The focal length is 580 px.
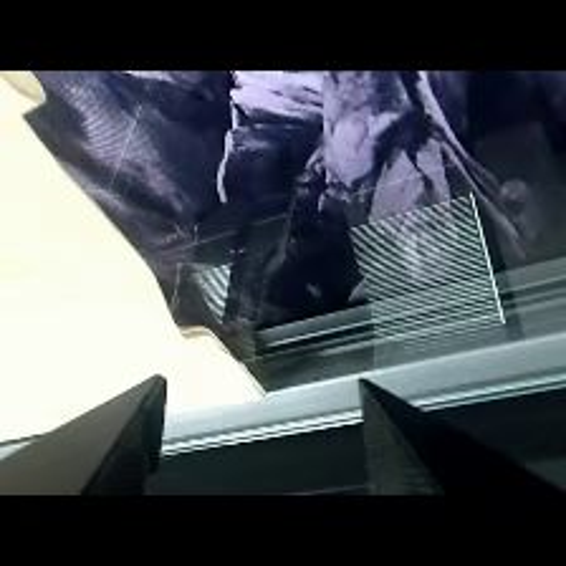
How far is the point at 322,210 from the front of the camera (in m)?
0.225

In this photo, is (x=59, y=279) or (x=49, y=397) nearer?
(x=59, y=279)

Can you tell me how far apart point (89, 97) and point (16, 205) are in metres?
0.061

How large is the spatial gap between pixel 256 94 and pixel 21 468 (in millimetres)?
150

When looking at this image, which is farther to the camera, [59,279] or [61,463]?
[59,279]

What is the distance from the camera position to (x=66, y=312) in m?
0.278

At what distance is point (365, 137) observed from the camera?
0.200 m

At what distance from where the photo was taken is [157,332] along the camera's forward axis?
0.939 feet

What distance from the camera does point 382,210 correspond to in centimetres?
22.3

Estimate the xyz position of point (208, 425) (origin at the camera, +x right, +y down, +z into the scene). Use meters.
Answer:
(-0.023, 0.066, 0.343)

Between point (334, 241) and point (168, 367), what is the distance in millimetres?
120

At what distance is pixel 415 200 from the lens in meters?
0.218

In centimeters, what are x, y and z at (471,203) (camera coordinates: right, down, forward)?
(8.4, -4.2, 21.8)

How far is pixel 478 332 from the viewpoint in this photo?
26.9 centimetres

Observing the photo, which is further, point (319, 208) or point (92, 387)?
point (92, 387)

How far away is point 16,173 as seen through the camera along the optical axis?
8.65 inches

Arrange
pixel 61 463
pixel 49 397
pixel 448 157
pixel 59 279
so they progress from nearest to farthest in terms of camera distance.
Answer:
1. pixel 61 463
2. pixel 448 157
3. pixel 59 279
4. pixel 49 397

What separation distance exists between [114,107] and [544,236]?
0.169 m

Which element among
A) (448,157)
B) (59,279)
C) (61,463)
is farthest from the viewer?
(59,279)

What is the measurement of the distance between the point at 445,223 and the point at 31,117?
15.7 cm

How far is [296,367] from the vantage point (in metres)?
0.300

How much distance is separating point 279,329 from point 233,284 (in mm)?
37

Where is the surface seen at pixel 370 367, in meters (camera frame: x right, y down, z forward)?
(0.062, 0.027, 0.295)
